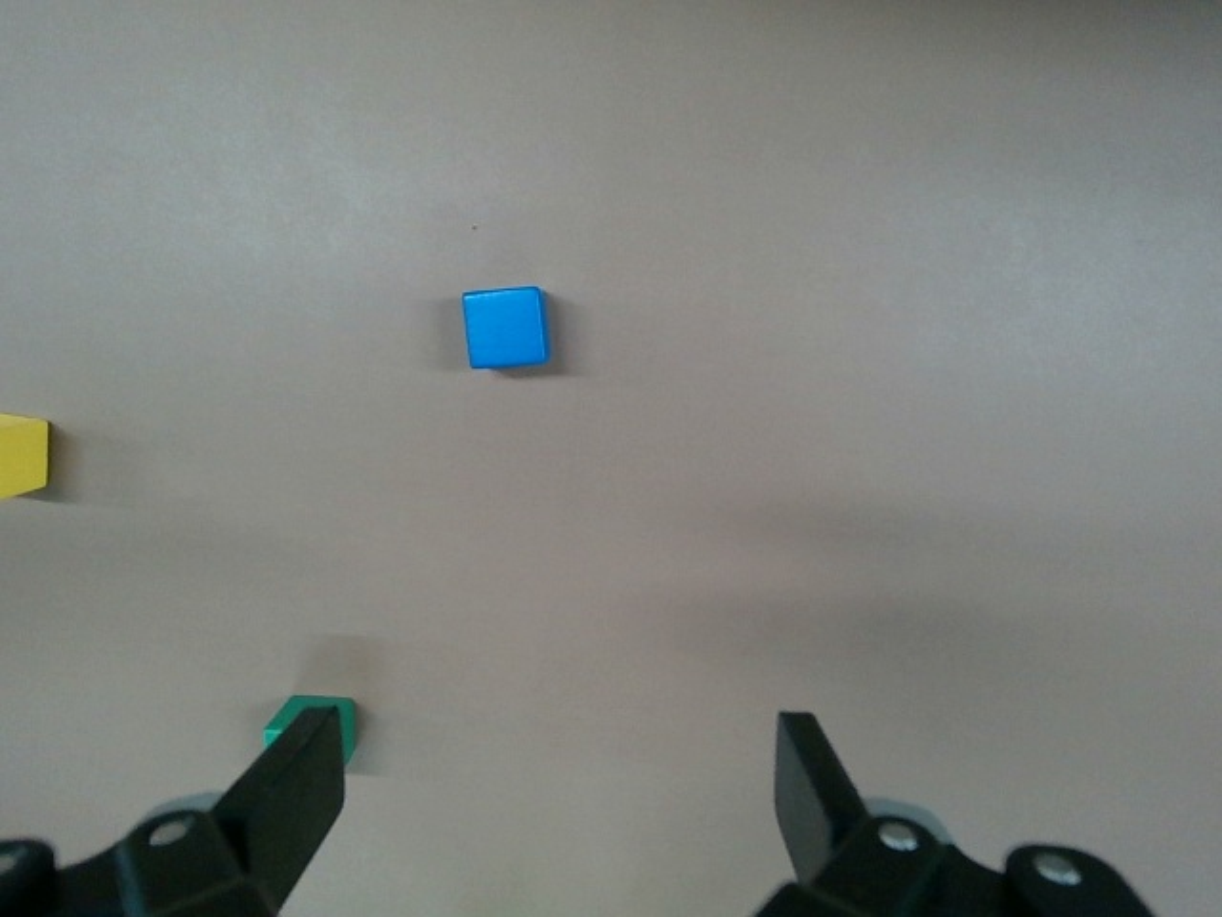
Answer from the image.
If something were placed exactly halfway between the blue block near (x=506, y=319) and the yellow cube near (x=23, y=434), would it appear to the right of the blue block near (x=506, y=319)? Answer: no
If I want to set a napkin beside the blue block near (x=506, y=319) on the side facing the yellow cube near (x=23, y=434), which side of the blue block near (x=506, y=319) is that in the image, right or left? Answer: left
